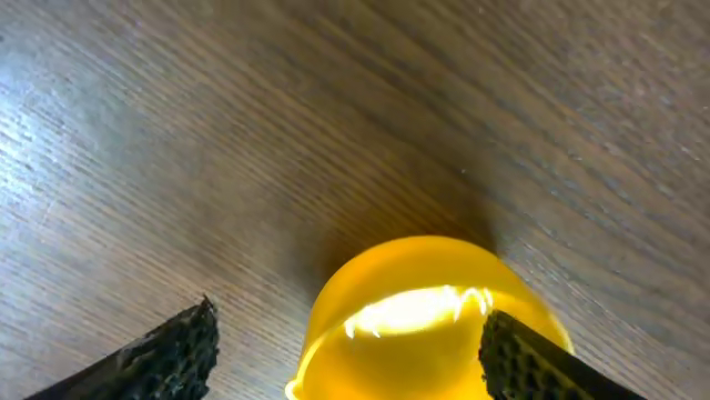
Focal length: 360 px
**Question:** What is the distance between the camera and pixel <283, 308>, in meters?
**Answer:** 0.113 meters

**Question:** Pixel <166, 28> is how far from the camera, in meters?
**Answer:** 0.088 meters

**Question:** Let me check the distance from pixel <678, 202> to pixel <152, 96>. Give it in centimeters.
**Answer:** 15.1 centimeters

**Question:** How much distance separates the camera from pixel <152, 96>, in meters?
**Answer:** 0.093 meters

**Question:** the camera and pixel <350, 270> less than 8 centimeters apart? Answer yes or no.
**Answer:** No

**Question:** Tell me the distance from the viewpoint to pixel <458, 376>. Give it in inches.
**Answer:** 4.3 inches

